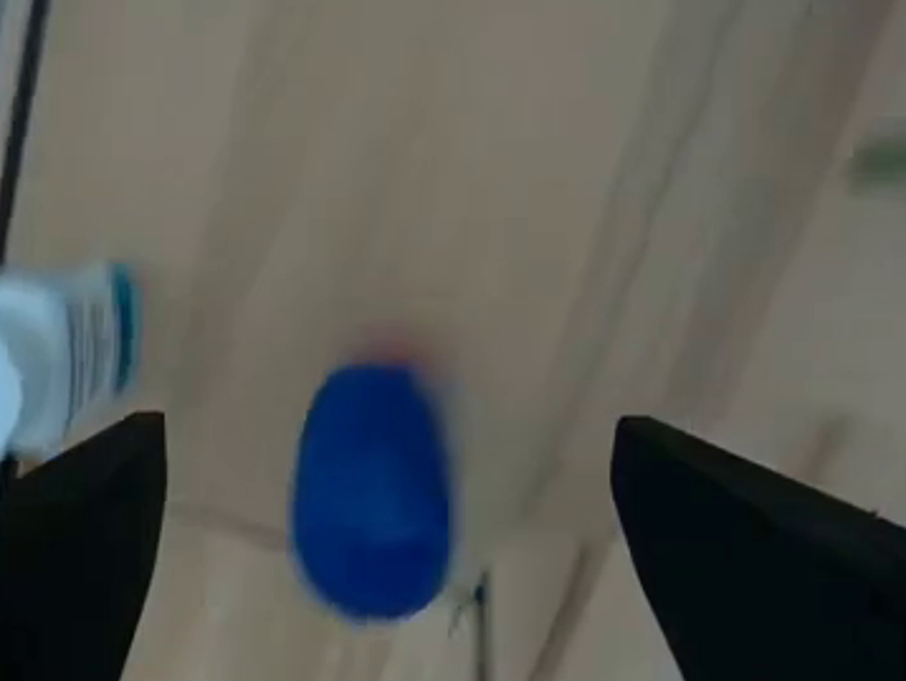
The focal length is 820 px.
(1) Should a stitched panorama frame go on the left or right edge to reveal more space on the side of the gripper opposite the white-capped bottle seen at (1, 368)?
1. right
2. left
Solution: 1
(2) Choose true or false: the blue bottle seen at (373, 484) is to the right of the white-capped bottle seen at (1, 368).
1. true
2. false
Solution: 1
